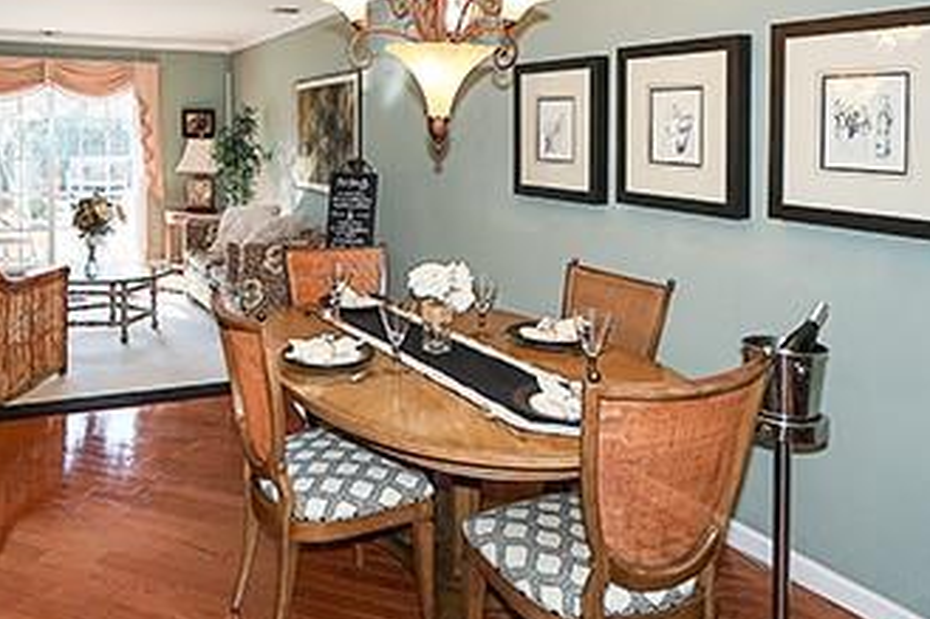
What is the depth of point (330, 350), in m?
2.81
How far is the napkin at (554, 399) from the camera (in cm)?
234.0
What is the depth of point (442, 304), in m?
3.03
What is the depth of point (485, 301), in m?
3.23
